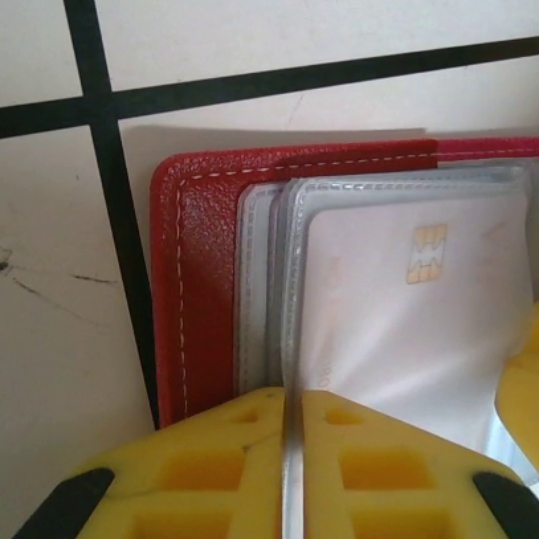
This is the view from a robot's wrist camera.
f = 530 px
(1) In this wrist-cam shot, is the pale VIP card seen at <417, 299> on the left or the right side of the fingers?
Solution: Right
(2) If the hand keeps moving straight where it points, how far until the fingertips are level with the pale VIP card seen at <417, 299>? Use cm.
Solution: Roughly 1.5 cm
